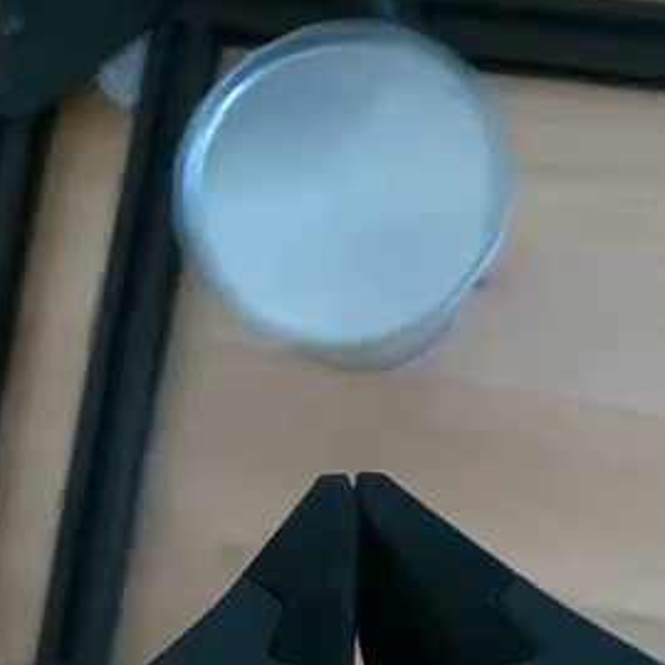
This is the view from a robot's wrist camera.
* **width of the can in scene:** 0.071 m.
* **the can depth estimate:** 0.169 m.
